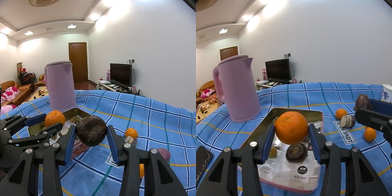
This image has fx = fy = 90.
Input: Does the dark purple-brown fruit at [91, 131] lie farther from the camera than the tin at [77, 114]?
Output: No.
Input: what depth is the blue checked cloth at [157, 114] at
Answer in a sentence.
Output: Along the camera's viewing axis, the blue checked cloth at [157, 114] is 0.321 m out.
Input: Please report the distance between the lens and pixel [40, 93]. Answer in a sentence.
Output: The photo places pixel [40, 93] at a depth of 1.639 m.
